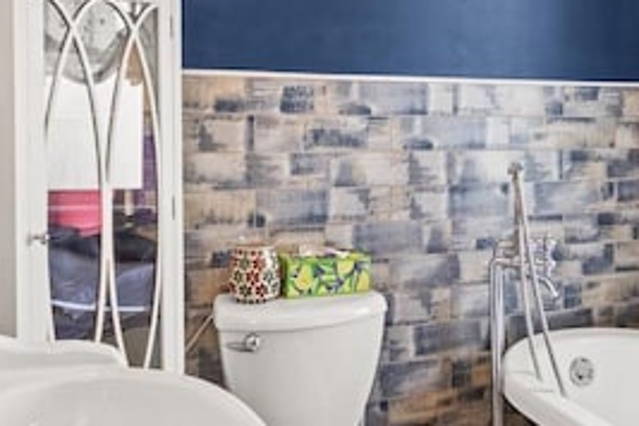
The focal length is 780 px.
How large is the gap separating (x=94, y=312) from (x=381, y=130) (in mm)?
979

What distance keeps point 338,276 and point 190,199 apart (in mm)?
453

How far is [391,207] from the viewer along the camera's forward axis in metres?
2.35

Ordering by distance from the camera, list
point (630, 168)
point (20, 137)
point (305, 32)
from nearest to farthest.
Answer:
point (20, 137)
point (305, 32)
point (630, 168)

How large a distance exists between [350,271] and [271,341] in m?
0.30

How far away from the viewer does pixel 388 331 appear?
2.39m

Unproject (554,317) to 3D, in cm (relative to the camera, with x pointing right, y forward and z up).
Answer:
(77, 259, -33)

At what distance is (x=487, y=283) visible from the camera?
248 cm

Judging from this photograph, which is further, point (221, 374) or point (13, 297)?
point (221, 374)

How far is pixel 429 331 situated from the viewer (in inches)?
95.9

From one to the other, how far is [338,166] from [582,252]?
2.97ft

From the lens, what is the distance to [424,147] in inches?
92.9

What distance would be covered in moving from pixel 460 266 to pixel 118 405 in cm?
143

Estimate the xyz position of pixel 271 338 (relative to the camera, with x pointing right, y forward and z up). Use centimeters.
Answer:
(-12, 203, -31)

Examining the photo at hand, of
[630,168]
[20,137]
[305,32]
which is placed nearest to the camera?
[20,137]

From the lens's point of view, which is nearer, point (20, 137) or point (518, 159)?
point (20, 137)

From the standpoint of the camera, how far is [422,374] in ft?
8.02

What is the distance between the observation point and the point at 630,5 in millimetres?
2547

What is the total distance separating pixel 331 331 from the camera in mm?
2068

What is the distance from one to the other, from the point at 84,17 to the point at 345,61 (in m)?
0.84

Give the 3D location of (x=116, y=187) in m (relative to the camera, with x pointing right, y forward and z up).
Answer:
(-0.45, 1.75, 0.06)

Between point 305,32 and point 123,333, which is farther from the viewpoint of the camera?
point 305,32

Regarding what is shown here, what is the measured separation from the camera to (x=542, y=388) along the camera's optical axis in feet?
6.82
